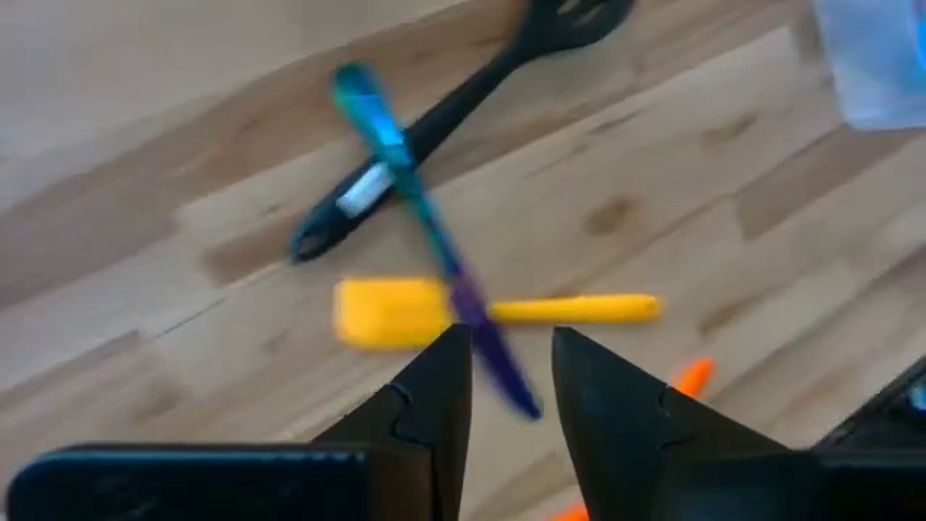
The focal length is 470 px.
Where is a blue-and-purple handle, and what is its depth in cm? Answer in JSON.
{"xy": [446, 252], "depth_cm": 26.0}
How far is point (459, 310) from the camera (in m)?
0.264
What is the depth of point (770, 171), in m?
0.341
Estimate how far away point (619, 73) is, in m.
0.296
